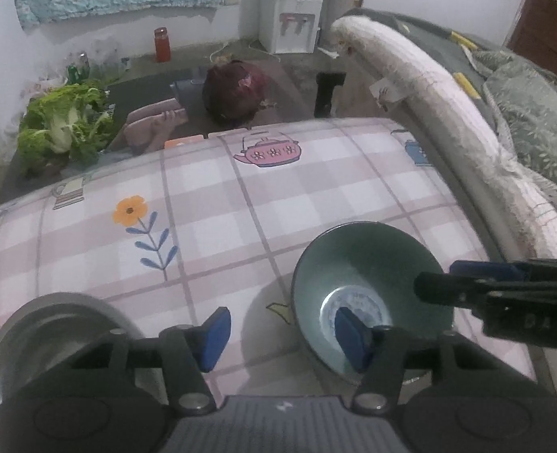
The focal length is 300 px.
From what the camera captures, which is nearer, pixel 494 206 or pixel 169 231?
pixel 169 231

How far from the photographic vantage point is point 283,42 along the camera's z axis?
1.50 m

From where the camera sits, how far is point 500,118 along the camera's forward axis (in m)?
0.34

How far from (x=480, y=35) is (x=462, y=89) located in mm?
2395

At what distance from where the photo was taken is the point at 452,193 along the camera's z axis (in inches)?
12.83

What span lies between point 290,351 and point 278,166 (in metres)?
0.19

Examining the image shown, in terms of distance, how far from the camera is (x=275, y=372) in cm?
19.9

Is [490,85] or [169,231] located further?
[490,85]

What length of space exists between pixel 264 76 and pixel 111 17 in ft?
5.12

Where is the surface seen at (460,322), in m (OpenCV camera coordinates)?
(0.167, 0.086, 0.228)

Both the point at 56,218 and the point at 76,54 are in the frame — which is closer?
the point at 56,218

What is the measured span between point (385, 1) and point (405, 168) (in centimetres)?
180.5

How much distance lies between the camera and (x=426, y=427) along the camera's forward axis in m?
0.04

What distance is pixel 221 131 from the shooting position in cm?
42.2

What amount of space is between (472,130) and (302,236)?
0.874ft

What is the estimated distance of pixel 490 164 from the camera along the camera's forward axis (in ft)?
0.95

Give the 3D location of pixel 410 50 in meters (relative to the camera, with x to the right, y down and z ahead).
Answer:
(0.216, -0.296, 0.403)

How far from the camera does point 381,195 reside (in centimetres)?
30.5

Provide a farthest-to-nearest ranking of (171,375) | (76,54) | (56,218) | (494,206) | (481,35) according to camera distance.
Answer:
1. (481,35)
2. (76,54)
3. (494,206)
4. (56,218)
5. (171,375)

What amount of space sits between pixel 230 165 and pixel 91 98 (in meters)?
0.28

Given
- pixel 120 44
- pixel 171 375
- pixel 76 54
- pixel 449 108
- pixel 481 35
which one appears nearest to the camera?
pixel 171 375

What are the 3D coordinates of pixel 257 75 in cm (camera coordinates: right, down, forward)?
(-3.1, -21.8, 39.6)

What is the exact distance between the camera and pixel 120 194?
0.28m
